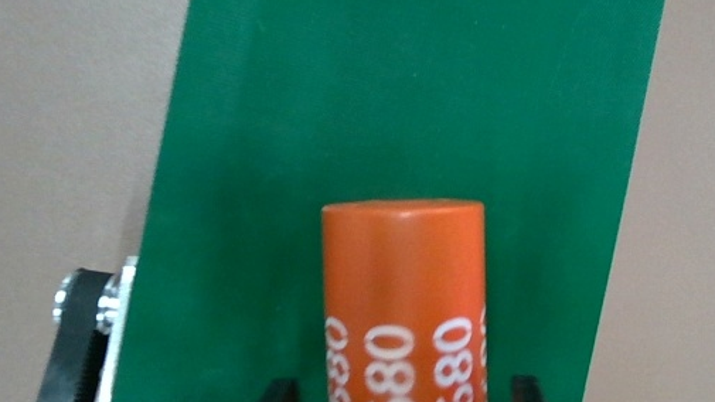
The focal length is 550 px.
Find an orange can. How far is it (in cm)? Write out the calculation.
Position in the image: (407, 361)
Edges: (328, 363), (485, 359)
Size in the image = √((485 - 328)² + (363 - 359)²) = 157 px
Real size ≈ 3.9 cm
Depth = focal length × real size / size in the image = 550 × 3.9 / 157 = 13.7 cm
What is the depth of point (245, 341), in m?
0.165
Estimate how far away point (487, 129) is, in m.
0.179
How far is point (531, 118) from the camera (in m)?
0.182
